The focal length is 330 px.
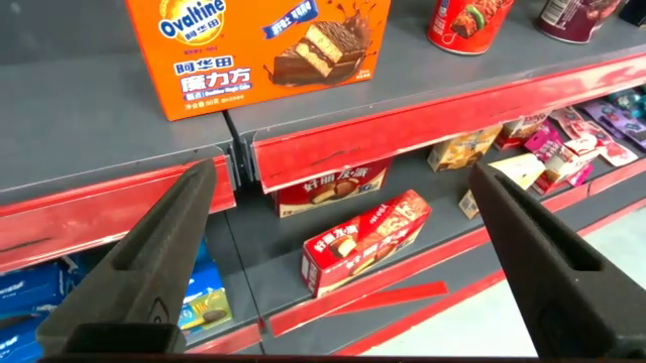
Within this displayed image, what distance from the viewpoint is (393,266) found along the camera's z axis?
0.643 metres

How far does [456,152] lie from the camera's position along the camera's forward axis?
0.778 meters

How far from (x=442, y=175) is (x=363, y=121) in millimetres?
599

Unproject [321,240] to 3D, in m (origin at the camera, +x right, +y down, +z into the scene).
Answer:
(0.001, 0.096, 0.537)

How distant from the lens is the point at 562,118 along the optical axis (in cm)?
89.3

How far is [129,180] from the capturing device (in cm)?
21.0

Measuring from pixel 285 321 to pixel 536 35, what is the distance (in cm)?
57.5

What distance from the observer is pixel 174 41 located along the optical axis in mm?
203

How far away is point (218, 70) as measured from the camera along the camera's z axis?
0.229 meters

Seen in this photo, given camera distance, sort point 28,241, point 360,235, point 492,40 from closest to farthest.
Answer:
point 28,241 → point 492,40 → point 360,235

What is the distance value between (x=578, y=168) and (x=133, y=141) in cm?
98.4

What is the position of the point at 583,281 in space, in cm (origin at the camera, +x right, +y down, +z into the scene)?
(5.9, 2.2, 7.3)

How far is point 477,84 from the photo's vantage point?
30.9cm

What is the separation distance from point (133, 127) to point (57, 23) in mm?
179

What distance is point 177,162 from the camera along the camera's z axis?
225 mm

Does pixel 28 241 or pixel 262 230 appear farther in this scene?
pixel 262 230

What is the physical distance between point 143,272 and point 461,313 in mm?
1296

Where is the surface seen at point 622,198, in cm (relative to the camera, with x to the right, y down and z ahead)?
(101.7, 5.5, 110.1)

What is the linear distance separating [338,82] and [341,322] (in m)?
0.716

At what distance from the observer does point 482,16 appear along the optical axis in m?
0.310

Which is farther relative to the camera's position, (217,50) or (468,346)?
(468,346)

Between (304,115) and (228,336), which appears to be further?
(228,336)

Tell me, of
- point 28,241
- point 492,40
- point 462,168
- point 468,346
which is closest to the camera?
point 28,241
